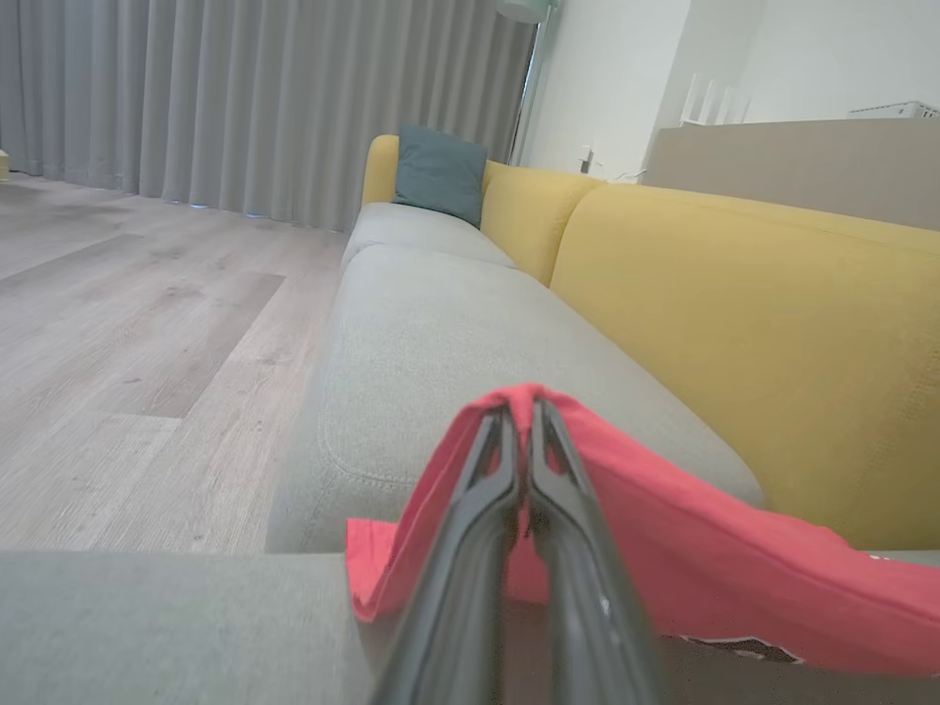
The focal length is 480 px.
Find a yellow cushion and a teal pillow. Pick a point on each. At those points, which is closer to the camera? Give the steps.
Yellow cushion: at (866, 344), depth ≈ 55.4 cm
Teal pillow: at (439, 160), depth ≈ 245.8 cm
Compare the depths: 55.4 < 245.8
Closer: yellow cushion
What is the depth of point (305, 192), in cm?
317.2
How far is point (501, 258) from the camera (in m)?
1.650
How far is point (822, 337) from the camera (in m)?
0.609
